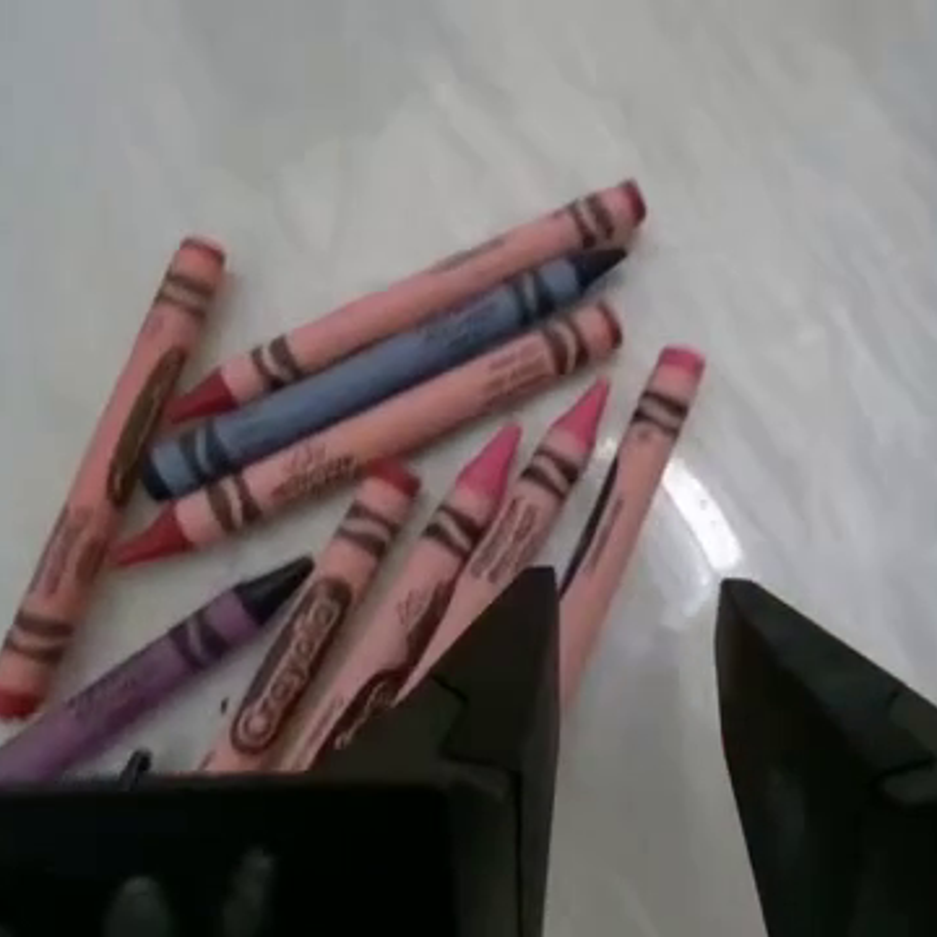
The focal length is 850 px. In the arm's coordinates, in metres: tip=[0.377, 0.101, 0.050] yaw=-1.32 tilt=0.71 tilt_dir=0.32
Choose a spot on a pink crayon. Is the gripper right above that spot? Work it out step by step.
Pink crayon: pixel (620, 495)
Going straight down, the gripper lands at: (640, 643)
Gap right in the image ≈ -0.002 m
Gap up in the image ≈ 0.023 m
Image right, in the arm's axes = (cos(yaw), sin(yaw)) = (cos(-1.32), sin(-1.32)) = (0.248, -0.969)
Image up, in the arm's axes = (-sin(yaw), cos(yaw)) = (0.969, 0.248)
Move = gap right · image right + gap up · image up = -0.002 · (0.248, -0.969) + 0.023 · (0.969, 0.248) = (0.022, 0.008) m
New position = tip + move = (0.377, 0.101) + (0.022, 0.008) = (0.399, 0.109) m
Length of the move = √(0.022² + 0.008²) = 0.023 m
Lined up (within 0.02 m)? 0.023 ≥ 0.02, so no
